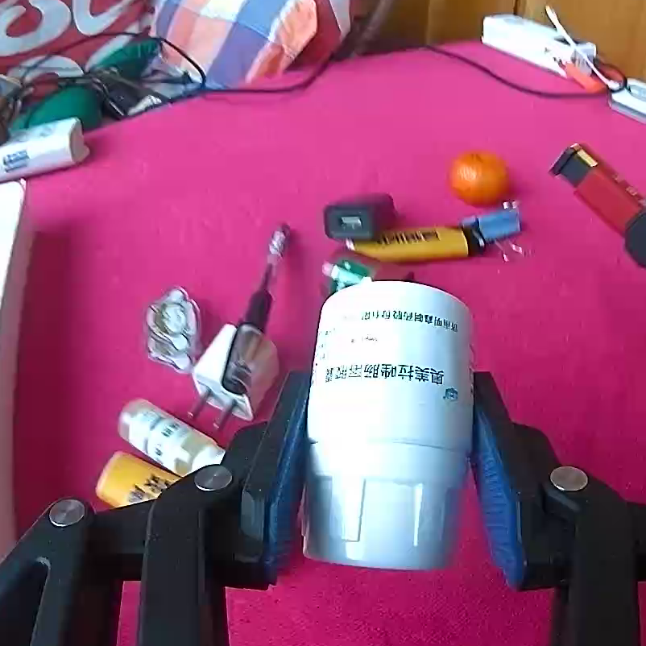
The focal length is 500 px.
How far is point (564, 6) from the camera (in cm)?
58.8
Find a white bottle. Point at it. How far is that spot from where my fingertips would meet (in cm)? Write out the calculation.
Where the fingertips would meet: at (385, 398), depth ≈ 13.1 cm
White bottle: at (390, 387), depth ≈ 9.2 cm
Ahead = object depth - fingertip depth = 9.2 - 13.1 = -3.9 cm
Right of the fingertips ≈ 0.1 cm
Down from the fingertips ≈ -1.2 cm
Straight-line distance = sqrt(ahead^2 + right^2 + down^2) = sqrt((-3.9)^2 + 0.1^2 + (-1.2)^2) = 4.1 cm
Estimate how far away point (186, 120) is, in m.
0.41
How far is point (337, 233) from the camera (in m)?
0.27
